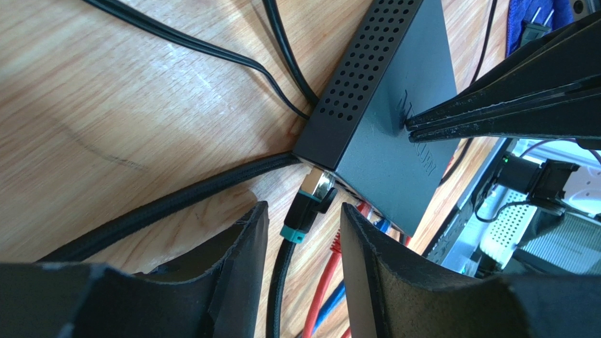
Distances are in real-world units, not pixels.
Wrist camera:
From the point at x=156, y=138 to the point at x=253, y=96 it is 4.0 cm.
The point at x=480, y=115 sits 13.3 cm from the camera.
Depth-wise, of the point at x=123, y=47 and the point at x=253, y=96, the nearer is the point at x=123, y=47.
Looking through the camera, the point at x=64, y=170 is about 8.6 cm away.
The image puts the point at x=385, y=212 at a depth of 18.7 cm.
Relative to the camera, the point at x=156, y=138 sits at a depth of 10.1 cm.
